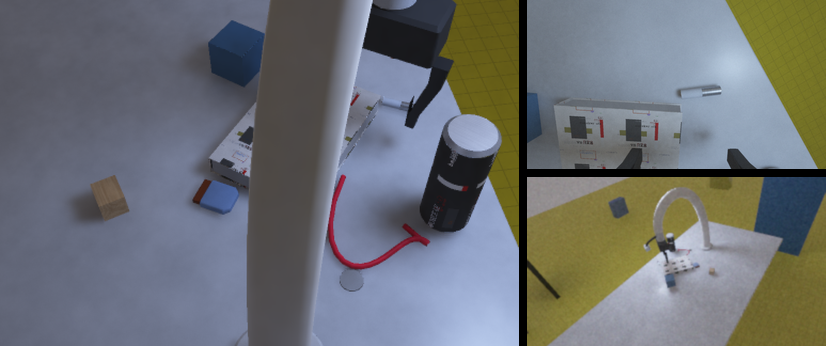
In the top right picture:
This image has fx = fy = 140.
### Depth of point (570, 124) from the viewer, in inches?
Close to 5.5 in.

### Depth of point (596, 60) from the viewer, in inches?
Close to 6.0 in.

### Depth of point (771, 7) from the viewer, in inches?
Close to 28.1 in.

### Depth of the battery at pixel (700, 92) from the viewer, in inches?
Close to 5.9 in.

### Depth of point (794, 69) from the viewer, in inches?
Close to 30.9 in.

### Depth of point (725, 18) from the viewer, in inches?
Close to 5.7 in.

